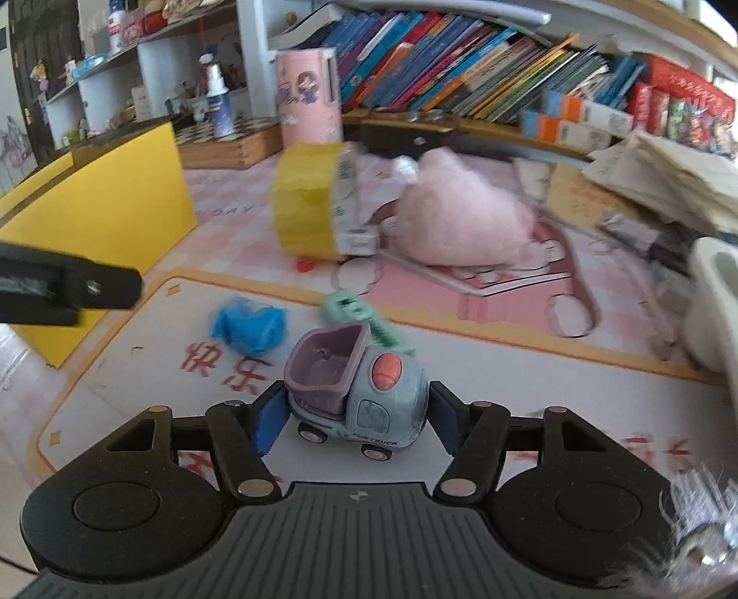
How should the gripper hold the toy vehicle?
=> Grip it gently by its sides so it doesn't slip or get squashed.
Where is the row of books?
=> on the shelf at the back
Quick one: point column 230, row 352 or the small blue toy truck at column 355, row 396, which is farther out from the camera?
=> point column 230, row 352
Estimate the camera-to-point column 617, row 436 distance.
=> 139 mm
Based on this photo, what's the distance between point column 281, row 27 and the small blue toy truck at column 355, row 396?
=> 712 mm
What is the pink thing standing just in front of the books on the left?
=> a pink cup with cartoon figures
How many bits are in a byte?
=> eight
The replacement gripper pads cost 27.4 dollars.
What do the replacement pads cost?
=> 27.4 dollars
